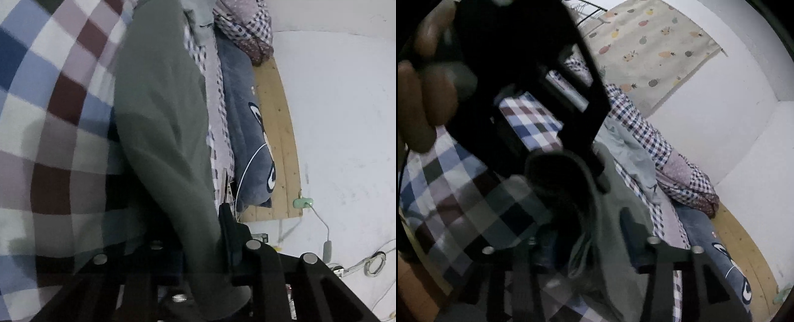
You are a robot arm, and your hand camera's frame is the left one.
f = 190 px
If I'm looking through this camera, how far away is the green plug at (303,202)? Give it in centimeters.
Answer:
95.8cm
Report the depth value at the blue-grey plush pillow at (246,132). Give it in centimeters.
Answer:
81.8cm
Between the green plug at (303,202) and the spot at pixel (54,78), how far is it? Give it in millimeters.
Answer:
1162mm
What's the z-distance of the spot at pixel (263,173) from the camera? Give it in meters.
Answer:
0.776m
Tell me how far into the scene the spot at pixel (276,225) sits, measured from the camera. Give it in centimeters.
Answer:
106.0cm
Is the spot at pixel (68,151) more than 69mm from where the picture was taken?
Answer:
Yes
